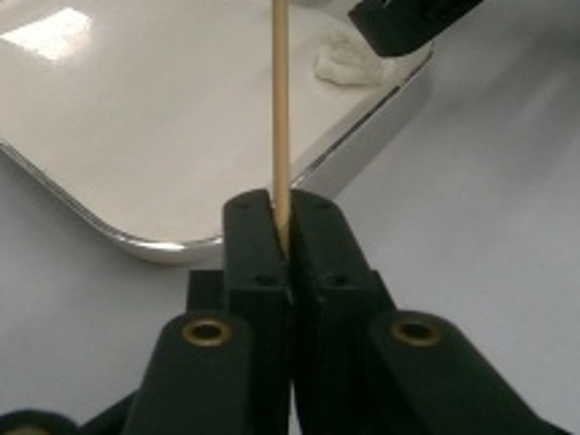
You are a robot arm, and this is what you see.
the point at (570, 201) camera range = 19.9 cm
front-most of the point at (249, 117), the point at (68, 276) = the point at (68, 276)
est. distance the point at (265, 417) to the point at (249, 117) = 13.1 cm
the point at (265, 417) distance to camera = 7.7 cm
